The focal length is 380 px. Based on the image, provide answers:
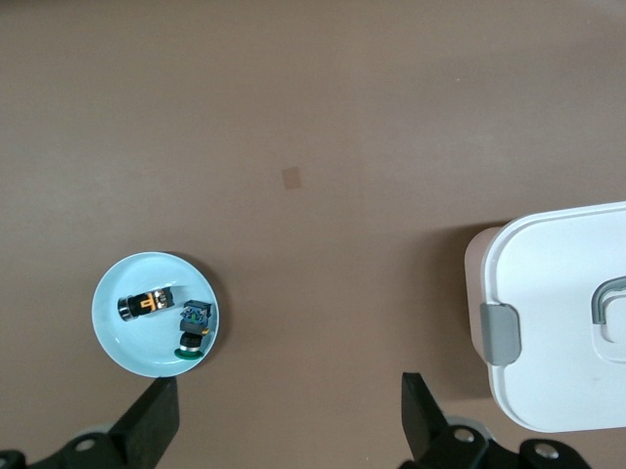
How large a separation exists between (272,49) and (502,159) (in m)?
0.354

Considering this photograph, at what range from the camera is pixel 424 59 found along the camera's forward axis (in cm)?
51.6

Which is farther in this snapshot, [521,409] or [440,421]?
[521,409]

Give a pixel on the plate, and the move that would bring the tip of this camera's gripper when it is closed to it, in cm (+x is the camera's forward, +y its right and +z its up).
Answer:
(117,337), offset (40.2, -28.8, -8.7)

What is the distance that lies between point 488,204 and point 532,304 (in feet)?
0.607

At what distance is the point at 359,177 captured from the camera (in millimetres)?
533

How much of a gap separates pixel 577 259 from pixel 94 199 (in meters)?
0.618

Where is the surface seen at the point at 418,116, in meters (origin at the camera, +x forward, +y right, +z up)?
(0.523, 0.141, 0.169)

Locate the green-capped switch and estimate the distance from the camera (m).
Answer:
(192, 327), 0.527 m

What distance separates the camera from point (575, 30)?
506 mm

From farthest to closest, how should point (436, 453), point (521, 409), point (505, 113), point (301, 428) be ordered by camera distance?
point (301, 428) > point (505, 113) > point (521, 409) > point (436, 453)

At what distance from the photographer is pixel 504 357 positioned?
0.389m

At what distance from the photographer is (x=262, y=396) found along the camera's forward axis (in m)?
0.567

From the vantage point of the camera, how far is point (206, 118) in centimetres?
53.5

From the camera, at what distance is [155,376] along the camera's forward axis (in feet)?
1.806

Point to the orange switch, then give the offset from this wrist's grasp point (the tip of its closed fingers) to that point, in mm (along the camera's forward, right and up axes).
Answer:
(145, 304), offset (356, -225, -28)

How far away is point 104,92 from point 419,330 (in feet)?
1.864

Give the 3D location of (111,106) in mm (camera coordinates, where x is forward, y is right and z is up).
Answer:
(539, -294, 189)

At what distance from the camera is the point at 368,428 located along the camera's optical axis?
1.850 ft
